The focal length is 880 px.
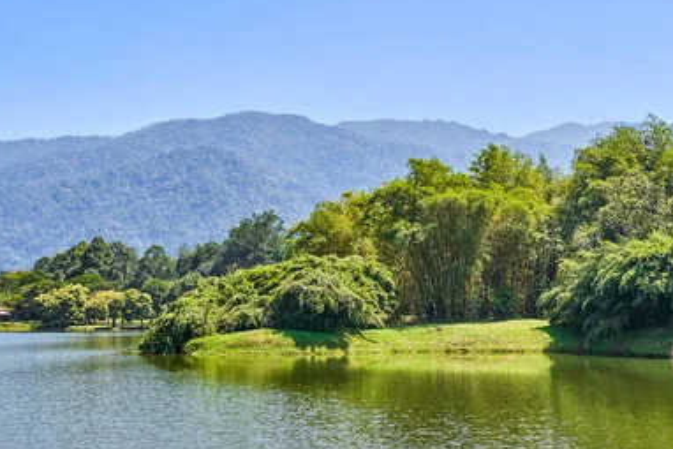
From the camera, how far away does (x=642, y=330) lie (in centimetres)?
5099

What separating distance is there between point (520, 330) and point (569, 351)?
4.26 metres

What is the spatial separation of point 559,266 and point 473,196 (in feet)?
24.7

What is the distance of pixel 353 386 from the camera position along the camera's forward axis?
3691 cm

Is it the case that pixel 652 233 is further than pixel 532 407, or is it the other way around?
pixel 652 233

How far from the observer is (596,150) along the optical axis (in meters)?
69.8

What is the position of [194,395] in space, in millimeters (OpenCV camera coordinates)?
(-5482, 6609, 34287)

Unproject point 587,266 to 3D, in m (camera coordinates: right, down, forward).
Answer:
(14.99, 2.53, 52.63)

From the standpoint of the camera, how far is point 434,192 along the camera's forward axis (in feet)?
208

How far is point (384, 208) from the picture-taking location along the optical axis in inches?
2624

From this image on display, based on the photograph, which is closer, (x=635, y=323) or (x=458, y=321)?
(x=635, y=323)

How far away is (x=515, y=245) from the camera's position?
215 feet

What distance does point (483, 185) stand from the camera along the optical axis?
70.6m

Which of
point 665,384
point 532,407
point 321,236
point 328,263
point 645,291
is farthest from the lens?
point 321,236

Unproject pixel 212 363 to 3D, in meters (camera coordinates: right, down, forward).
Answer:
(-6.98, 7.83, 49.82)

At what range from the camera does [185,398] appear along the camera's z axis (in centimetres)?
3326

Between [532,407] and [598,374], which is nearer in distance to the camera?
[532,407]

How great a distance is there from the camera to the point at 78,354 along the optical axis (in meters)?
62.3

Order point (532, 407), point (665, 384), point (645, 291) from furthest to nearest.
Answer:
point (645, 291)
point (665, 384)
point (532, 407)

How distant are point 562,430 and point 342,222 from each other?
50.2 m

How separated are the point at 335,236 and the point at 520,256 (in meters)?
16.3

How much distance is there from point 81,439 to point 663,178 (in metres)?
49.0

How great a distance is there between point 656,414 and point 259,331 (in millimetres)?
31842
